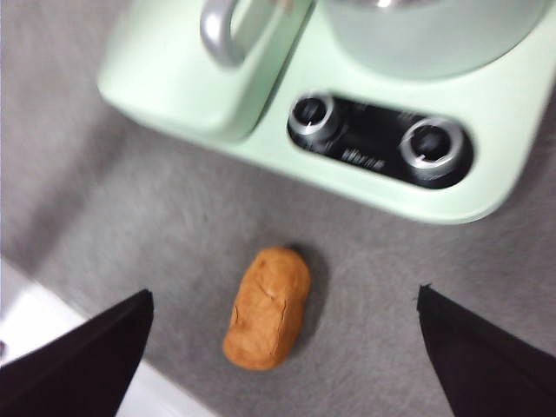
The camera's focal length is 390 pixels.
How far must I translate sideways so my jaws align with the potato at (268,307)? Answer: Left 0.5 inches
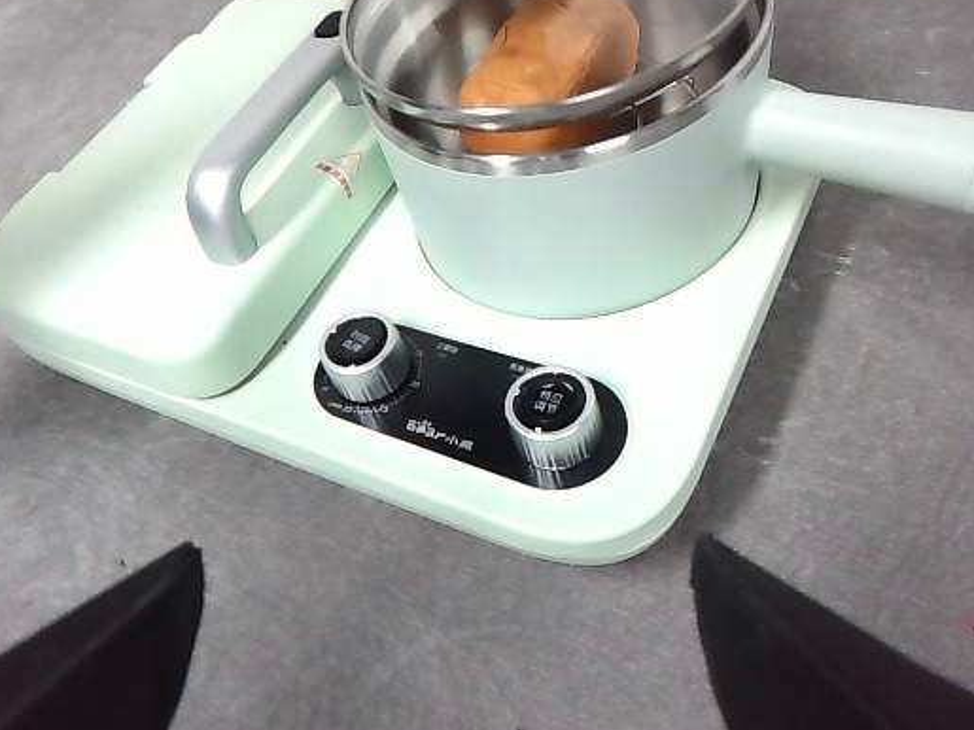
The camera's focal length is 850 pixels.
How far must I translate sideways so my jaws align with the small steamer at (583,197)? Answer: Right 1.9 inches
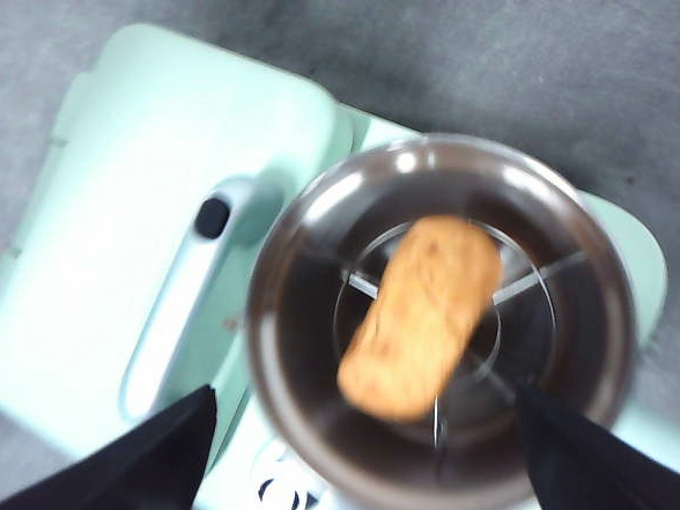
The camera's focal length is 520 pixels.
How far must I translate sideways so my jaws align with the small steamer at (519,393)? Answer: Right 1.3 inches
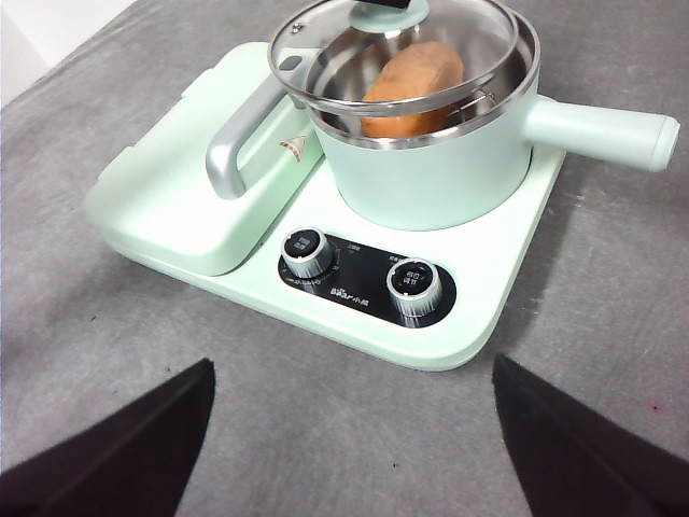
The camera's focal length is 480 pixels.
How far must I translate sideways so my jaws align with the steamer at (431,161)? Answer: Right 1.9 inches
